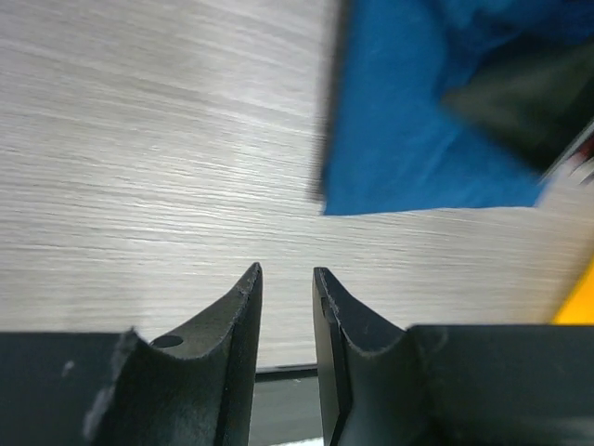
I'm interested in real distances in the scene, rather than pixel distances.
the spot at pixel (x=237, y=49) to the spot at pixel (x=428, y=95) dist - 12.7 cm
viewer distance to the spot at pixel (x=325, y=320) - 8.8 cm
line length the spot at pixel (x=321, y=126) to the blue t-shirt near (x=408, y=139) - 6.3 cm
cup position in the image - cup not found
